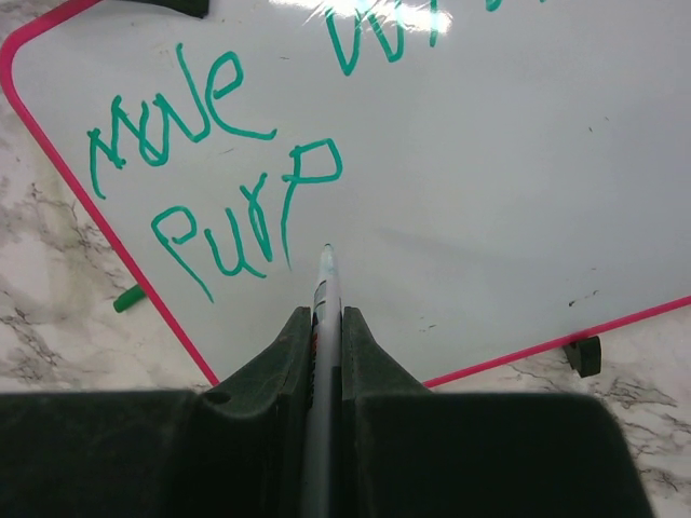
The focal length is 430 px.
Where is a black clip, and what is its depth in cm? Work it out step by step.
Position in the image: (584, 353)
Endpoints: (569, 362), (600, 354)
Apparent size = √((600 - 569)² + (362 - 354)²) = 32 px
True size ≈ 1.9 cm
Distance from the camera = focal length · true size / apparent size = 430 · 1.9 / 32 = 25.5 cm
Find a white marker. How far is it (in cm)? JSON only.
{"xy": [325, 304], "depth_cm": 13.9}
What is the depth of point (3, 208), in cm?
40.6
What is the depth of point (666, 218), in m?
0.224
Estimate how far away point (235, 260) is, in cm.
24.0
